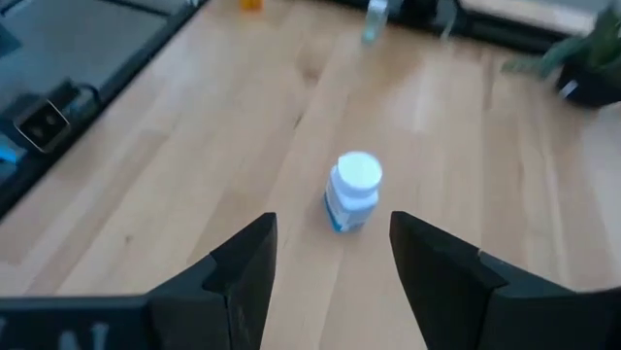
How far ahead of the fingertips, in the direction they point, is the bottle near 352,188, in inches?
6.1 in.
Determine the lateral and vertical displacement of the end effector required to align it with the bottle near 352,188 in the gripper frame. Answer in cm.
Right: 2.7 cm / down: 5.2 cm.
